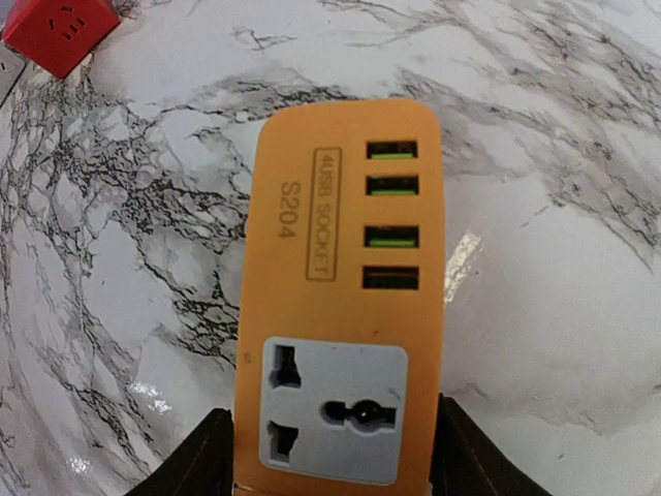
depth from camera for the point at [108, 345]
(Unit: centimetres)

13.1 cm

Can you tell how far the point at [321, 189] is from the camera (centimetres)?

8.8 cm

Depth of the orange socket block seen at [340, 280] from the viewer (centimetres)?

8.2 cm

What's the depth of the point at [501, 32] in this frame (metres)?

0.115 m

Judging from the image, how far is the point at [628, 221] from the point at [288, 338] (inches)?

4.6 in

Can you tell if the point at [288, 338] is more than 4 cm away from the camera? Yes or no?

Yes

